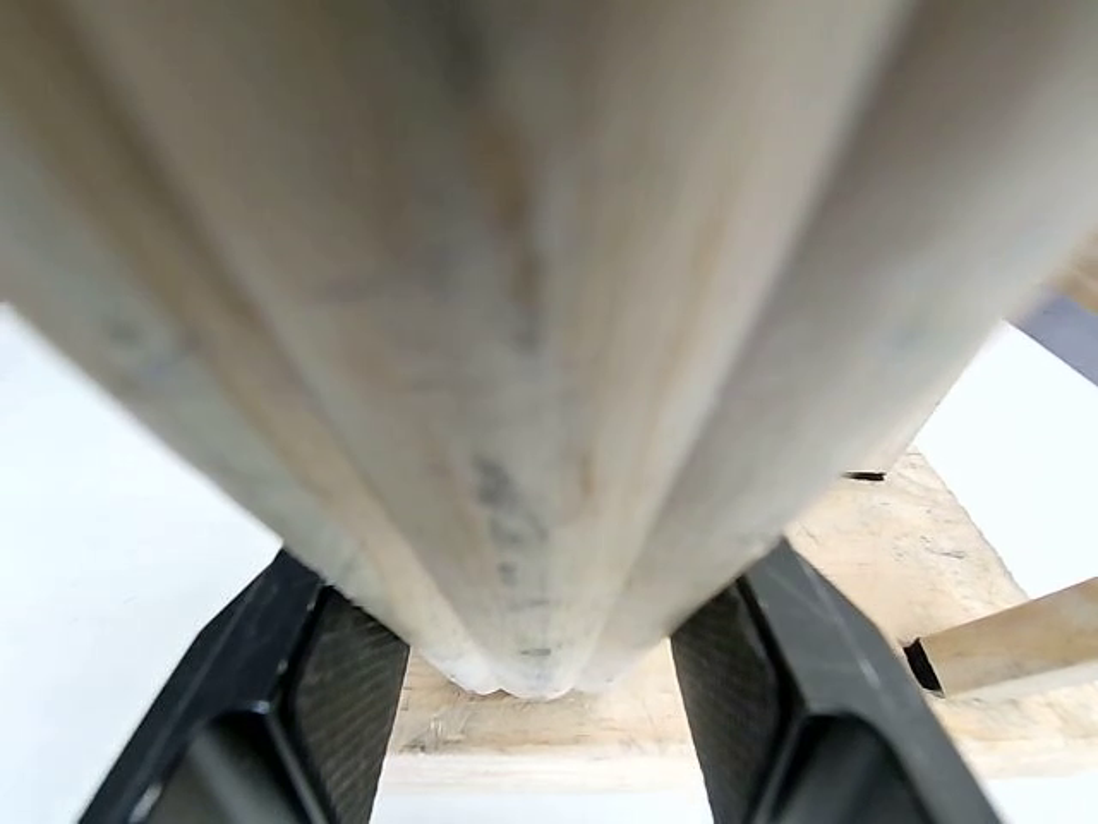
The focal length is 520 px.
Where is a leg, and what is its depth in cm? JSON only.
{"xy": [515, 344], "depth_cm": 3.4}
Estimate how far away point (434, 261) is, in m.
0.030
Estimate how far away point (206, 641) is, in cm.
6.1
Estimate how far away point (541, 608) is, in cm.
6.2
